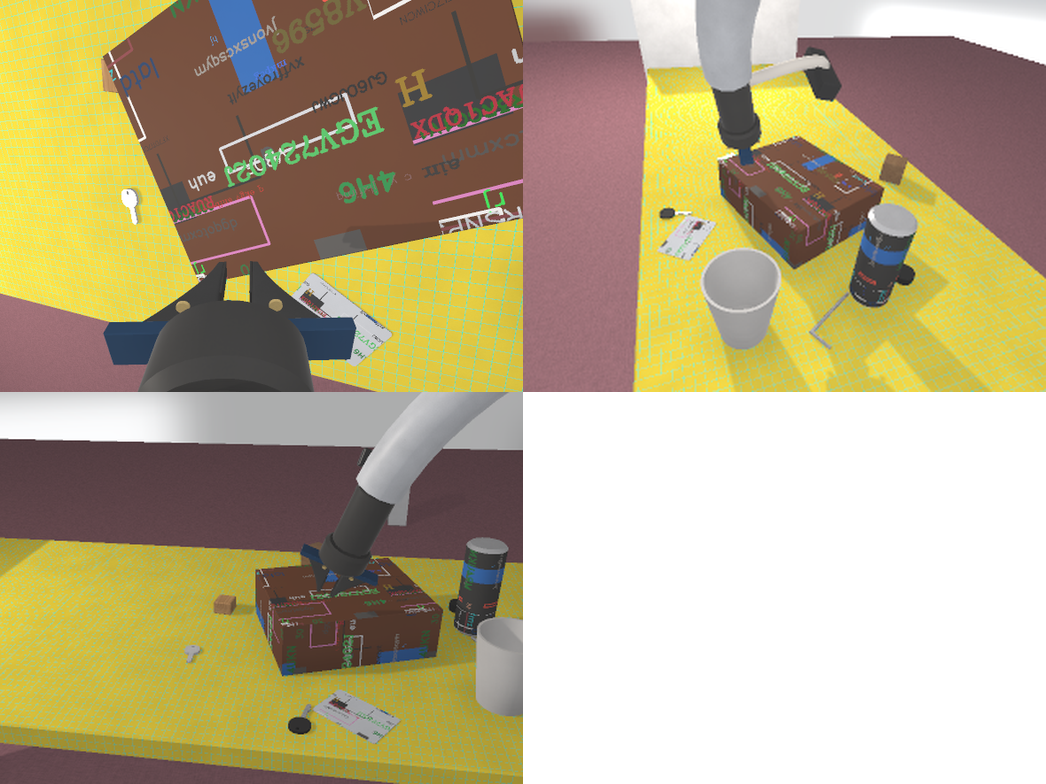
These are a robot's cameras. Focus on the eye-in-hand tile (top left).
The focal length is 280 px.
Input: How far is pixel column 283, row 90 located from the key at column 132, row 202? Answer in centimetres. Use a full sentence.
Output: The distance of pixel column 283, row 90 from the key at column 132, row 202 is about 22.7 cm.
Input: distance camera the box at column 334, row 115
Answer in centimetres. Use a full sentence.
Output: The depth of the box at column 334, row 115 is 14.7 cm.
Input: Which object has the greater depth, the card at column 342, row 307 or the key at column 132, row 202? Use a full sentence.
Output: Comparing the card at column 342, row 307 with the key at column 132, row 202, the object at greater depth is the key.
